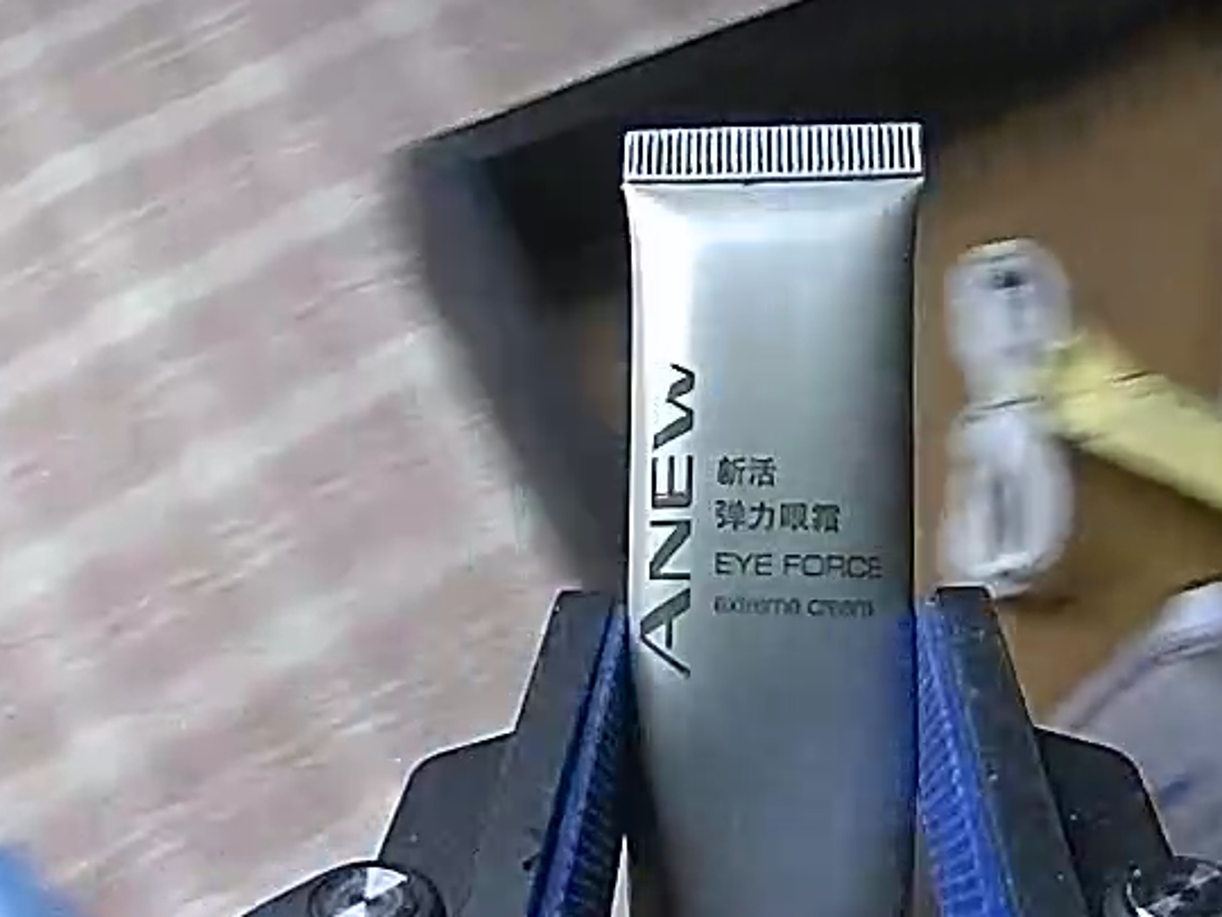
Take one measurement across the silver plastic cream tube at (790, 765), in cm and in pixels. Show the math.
Actual size ~ 2.2 cm
Edge pixels: (641, 765), (908, 765)
Apparent size = 908 - 641 = 267 px
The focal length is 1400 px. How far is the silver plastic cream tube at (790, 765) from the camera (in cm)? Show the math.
Depth = focal length * actual size / apparent size = 1400 * 2.2 / 267 = 11.5 cm
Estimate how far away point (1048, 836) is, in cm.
8.7
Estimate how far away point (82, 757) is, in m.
0.226
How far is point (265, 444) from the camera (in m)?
0.261
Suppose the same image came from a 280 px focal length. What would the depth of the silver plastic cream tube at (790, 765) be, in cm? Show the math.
Depth = focal length * actual size / apparent size = 280 * 2.2 / 267 = 2.3 cm
